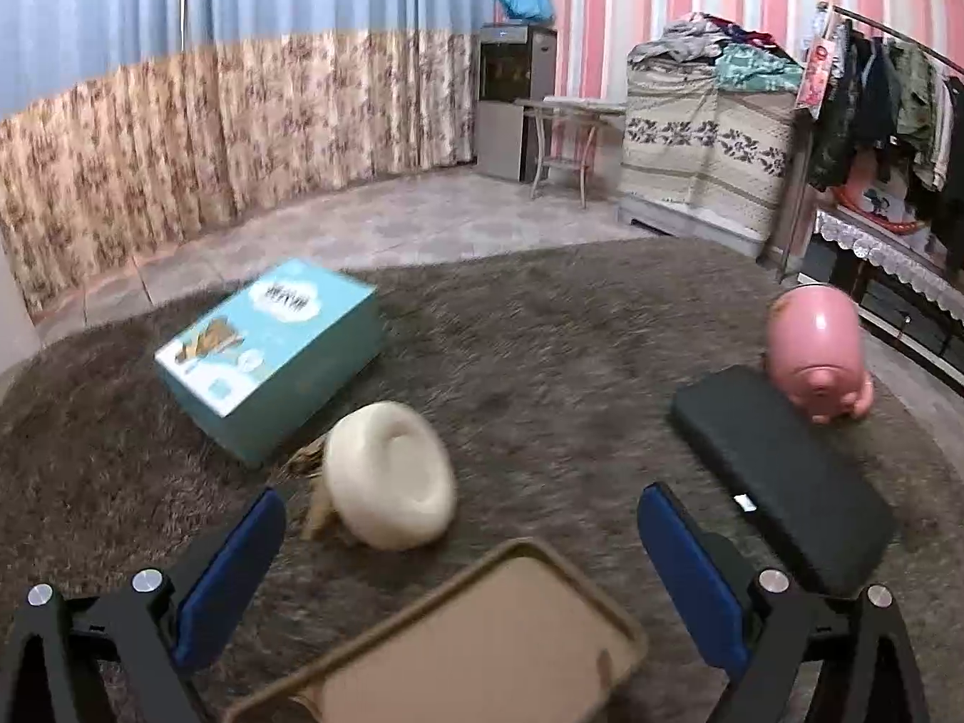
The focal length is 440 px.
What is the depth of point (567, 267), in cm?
34.1
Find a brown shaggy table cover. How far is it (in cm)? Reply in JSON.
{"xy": [530, 356], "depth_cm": 26.1}
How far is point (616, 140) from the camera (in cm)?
205.8
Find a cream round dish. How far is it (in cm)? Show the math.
Location: (392, 476)
Edge pixels: (365, 406), (412, 547)
Size in pixels = √((412 − 365)² + (547 − 406)²) = 149 px
Real size ≈ 5.8 cm
Distance = focal length × real size ÷ size in pixels = 440 × 5.8 ÷ 149 = 17.1 cm
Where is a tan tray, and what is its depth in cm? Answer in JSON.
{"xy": [459, 684], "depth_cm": 12.7}
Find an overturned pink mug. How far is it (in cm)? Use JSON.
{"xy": [816, 349], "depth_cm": 20.0}
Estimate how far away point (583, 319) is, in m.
0.29
